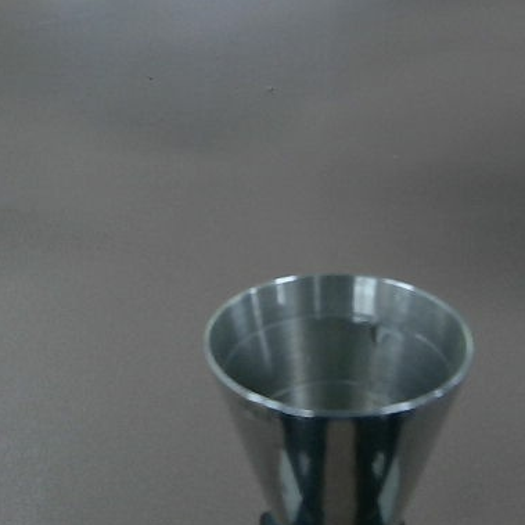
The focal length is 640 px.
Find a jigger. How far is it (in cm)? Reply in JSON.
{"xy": [340, 370], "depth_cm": 14.6}
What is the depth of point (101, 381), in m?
0.312
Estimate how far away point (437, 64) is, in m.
0.486
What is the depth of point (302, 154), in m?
0.422
